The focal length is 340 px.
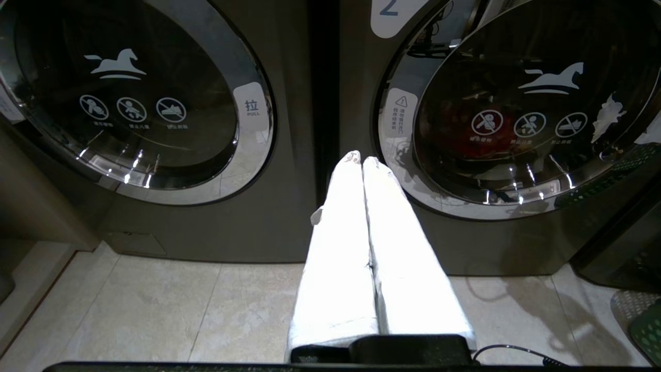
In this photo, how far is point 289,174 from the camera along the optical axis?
76.3 cm

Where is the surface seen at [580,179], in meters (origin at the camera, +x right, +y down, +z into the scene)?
(0.523, -0.019, 0.687)

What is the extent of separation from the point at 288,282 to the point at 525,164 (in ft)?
2.311

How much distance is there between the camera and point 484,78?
21.56 inches

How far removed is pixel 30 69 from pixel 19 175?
36.9 cm

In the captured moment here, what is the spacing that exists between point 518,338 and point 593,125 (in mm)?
586

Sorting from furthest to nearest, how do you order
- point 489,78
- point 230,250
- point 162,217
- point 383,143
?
point 230,250 > point 162,217 > point 383,143 > point 489,78

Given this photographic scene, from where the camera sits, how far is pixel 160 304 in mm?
983

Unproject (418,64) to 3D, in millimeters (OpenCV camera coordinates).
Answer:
(144, -197, 535)

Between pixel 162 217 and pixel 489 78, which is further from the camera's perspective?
pixel 162 217

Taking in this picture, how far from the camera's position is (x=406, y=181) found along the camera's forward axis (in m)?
0.715

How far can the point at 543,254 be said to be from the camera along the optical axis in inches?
35.62

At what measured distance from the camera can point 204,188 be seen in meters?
0.785

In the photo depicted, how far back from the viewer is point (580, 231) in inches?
32.39

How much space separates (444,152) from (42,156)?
87.5 centimetres

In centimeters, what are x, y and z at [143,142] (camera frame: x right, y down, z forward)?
(-38.7, -9.6, 71.0)

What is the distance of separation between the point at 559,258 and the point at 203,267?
1042 mm

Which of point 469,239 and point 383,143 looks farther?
point 469,239

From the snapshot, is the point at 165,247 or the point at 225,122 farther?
the point at 165,247

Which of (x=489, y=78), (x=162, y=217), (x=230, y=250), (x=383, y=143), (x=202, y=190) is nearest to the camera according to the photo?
(x=489, y=78)

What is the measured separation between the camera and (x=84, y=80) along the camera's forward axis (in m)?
0.610

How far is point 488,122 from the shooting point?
609 millimetres

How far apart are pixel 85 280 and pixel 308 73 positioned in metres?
0.976
